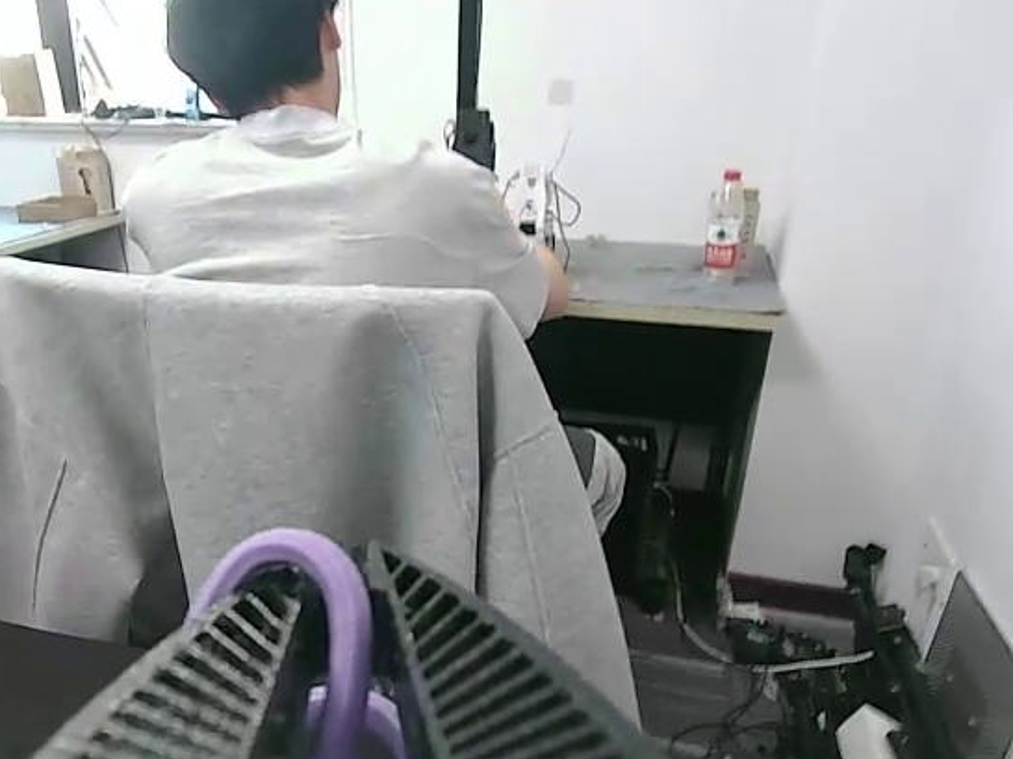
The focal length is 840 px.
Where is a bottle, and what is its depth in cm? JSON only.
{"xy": [722, 249], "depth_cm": 156.6}
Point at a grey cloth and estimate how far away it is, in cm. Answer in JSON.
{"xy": [128, 414], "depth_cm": 70.5}
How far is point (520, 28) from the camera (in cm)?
170.1
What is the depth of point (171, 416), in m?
0.660
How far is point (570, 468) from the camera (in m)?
0.657
